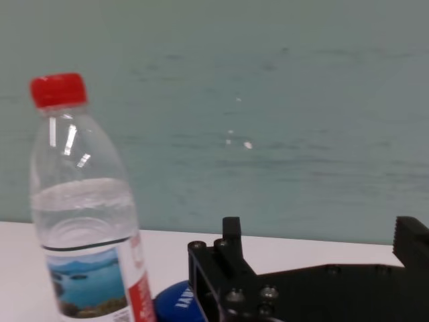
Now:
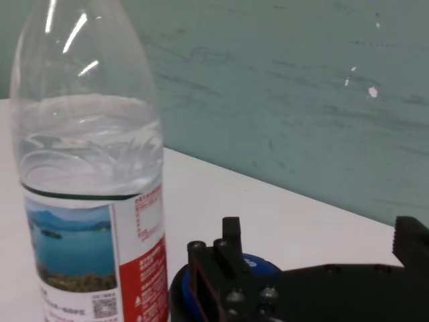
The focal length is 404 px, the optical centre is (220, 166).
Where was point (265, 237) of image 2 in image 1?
hidden
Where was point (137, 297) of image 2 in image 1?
[141, 311]
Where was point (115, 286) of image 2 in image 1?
[127, 304]
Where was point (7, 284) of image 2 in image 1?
out of view
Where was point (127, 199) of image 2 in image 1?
[124, 241]
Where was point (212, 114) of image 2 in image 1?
hidden
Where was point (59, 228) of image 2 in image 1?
[86, 270]
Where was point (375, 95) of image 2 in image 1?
[250, 147]
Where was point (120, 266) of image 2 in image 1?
[128, 288]
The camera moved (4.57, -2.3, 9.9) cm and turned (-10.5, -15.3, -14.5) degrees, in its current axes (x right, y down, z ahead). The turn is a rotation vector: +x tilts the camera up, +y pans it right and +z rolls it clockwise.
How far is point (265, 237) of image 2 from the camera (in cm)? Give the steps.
Match in image 1: hidden, so can't triangulate
Depth by eye ≈ 38.0 cm
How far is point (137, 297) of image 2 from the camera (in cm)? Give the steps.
Match in image 1: (141, 311)
Lens distortion: small
Corrected for the turn = (141, 311) rotated by (10.5, 15.3, 14.5) degrees = (228, 220)
Parallax in x = 228 − 137 = 91 px
Pixels from centre = 228 − 220 = 8 px
Depth = (focal length × move right − pixels from centre × move ahead) / parallax = (404 × 4.57 − 8 × 9.9) / 91 = (1846.28 − 79.2) / 91 = 1767.08 / 91 = 19.4 cm
